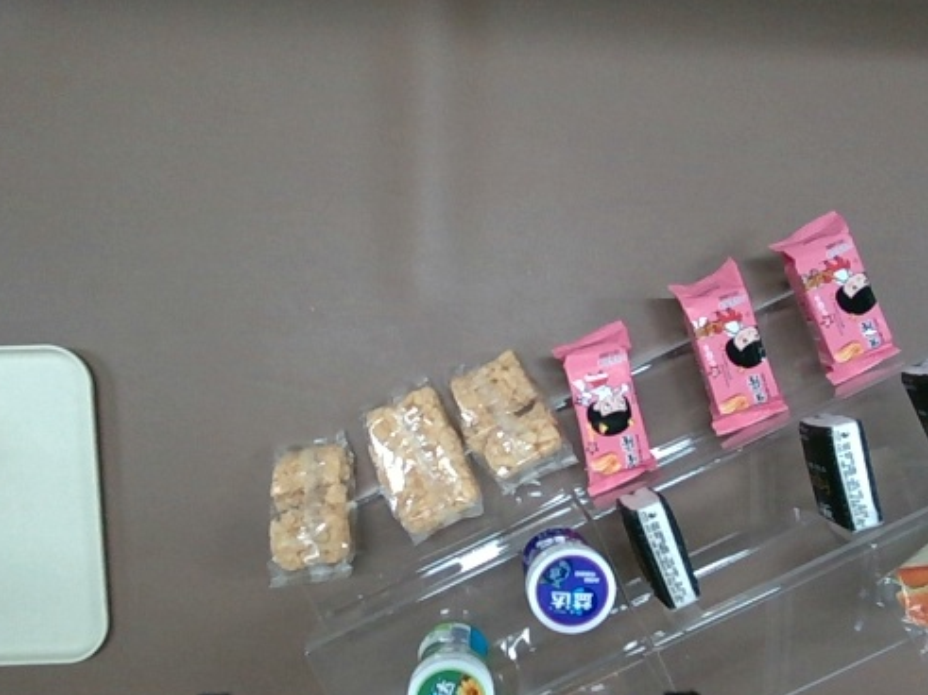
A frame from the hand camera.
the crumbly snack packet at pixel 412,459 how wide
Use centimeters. 7.3 centimeters
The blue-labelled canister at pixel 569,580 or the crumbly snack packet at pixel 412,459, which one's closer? the blue-labelled canister
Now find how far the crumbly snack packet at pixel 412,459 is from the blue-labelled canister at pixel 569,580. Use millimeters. 184 millimeters
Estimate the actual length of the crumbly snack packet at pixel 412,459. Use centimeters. 10.8 centimeters
